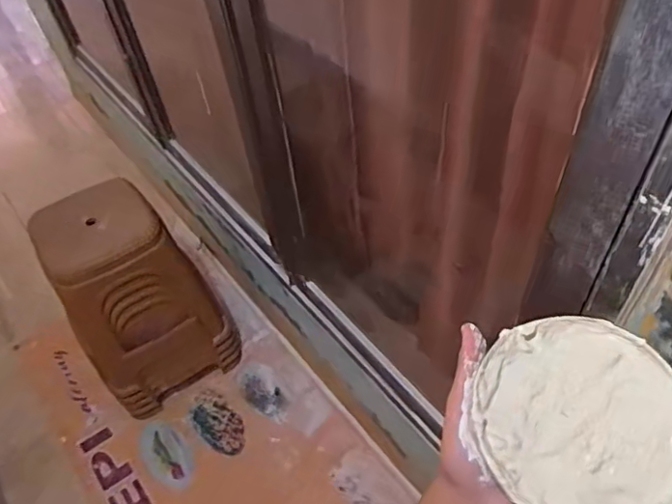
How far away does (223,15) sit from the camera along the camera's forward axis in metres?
0.99

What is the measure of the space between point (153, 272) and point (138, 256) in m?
0.06

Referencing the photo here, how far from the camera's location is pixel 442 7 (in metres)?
1.03

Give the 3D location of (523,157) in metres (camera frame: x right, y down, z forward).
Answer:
(0.333, -0.166, 0.993)

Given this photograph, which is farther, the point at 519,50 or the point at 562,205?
the point at 519,50

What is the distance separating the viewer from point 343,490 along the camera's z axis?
1.48m

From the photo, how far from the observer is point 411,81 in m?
1.17

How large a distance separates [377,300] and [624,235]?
4.258ft

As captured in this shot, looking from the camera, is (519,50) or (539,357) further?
(519,50)

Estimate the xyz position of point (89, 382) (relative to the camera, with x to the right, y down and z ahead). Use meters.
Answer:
(-0.707, 0.380, 1.696)

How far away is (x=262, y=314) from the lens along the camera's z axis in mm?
1867

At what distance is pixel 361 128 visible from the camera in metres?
1.30

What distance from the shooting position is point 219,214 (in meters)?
1.79

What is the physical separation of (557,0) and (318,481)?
1.25m

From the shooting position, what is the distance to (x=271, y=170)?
1.19 metres

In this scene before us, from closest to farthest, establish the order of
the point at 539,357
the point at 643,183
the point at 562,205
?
1. the point at 539,357
2. the point at 643,183
3. the point at 562,205

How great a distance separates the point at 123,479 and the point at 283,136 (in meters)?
1.05

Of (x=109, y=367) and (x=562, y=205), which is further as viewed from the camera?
(x=109, y=367)

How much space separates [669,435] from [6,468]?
1.71 metres

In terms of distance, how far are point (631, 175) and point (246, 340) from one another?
1588 mm

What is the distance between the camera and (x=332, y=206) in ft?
4.84

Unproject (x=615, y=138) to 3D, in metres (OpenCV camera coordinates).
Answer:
(0.235, -0.095, 0.465)

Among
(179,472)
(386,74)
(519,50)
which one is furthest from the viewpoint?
(179,472)
